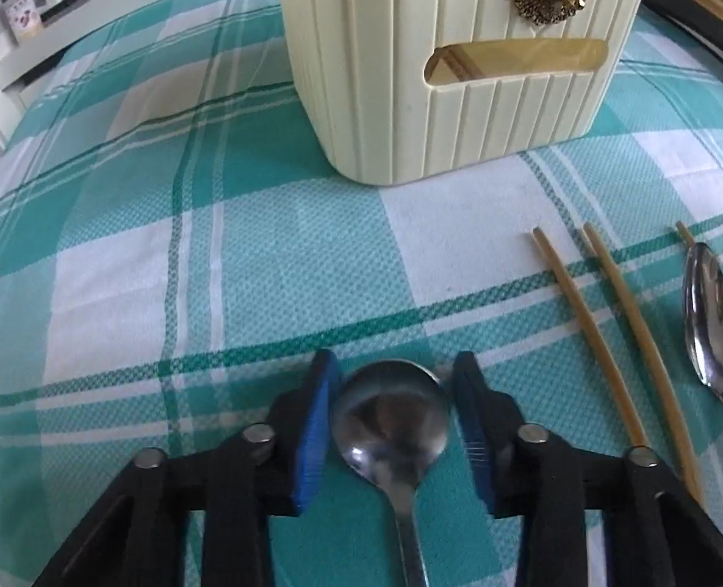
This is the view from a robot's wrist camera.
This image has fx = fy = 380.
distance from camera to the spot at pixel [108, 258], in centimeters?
15.7
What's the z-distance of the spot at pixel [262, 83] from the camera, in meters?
0.213
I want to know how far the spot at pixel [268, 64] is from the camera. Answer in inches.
8.9
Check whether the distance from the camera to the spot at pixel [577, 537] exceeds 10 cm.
No
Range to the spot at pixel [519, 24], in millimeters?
101
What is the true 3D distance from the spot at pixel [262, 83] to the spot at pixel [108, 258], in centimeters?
14.6
